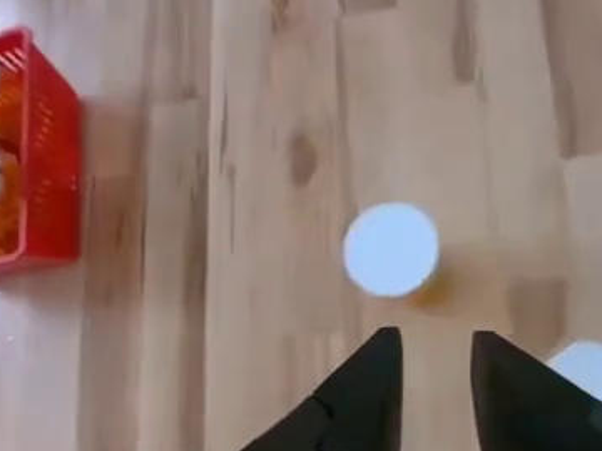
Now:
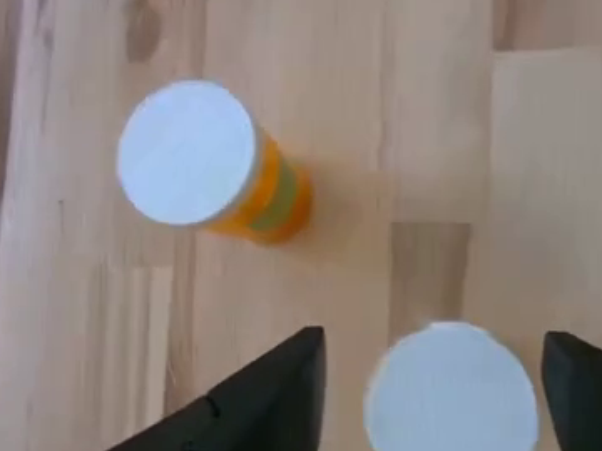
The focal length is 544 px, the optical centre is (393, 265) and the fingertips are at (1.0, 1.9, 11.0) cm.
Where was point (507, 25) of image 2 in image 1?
[569, 140]
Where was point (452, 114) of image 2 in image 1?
[540, 204]
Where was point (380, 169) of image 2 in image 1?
[493, 247]
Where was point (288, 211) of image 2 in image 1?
[433, 281]
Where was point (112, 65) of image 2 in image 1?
[283, 190]
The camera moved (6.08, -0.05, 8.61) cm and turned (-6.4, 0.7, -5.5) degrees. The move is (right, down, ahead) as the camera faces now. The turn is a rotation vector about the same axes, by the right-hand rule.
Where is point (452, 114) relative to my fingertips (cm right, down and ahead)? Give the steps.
Match in image 1: (540, 204)
Lens distortion: small
With the camera's turn undone = (540, 204) rotated by (6.4, -0.7, 5.5) degrees = (544, 156)
Shift in x = 544 − 452 = 92 px
Pixels from centre = 544 − 393 = 151 px
Depth = (focal length × move right − pixels from centre × move ahead) / shift = (544 × 6.08 − 151 × 8.61) / 92 = (3307.52 − 1300.11) / 92 = 2007.41 / 92 = 21.8 cm
Right of the camera = (x − centre x) × depth / focal length = (452 − 393) × 21.8 / 544 = 2.4 cm
Down from the camera = (y − centre y) × depth / focal length = (114 − 265) × 21.8 / 544 = -6.1 cm
From the fingertips = (right, down, depth) − fingertips = (2.4, -6.1, 21.8) − (1.0, 1.9, 11.0) = (1.4, -8.0, 10.8) cm
Would the fingertips close on that exact spot? no
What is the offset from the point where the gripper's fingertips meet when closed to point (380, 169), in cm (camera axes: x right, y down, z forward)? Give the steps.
Match in image 1: (493, 247)
Lens distortion: small
With the camera's turn undone = (493, 247) rotated by (6.4, -0.7, 5.5) degrees = (491, 195)
Shift in x = 491 − 380 = 111 px
Pixels from centre = 491 − 393 = 98 px
Depth = (focal length × move right − pixels from centre × move ahead) / shift = (544 × 6.08 − 98 × 8.61) / 111 = (3307.52 − 843.78) / 111 = 2463.74 / 111 = 22.2 cm
Right of the camera = (x − centre x) × depth / focal length = (380 − 393) × 22.2 / 544 = -0.5 cm
Down from the camera = (y − centre y) × depth / focal length = (169 − 265) × 22.2 / 544 = -3.9 cm
From the fingertips = (right, down, depth) − fingertips = (-0.5, -3.9, 22.2) − (1.0, 1.9, 11.0) = (-1.5, -5.8, 11.2) cm
Would the fingertips close on that exact spot? no
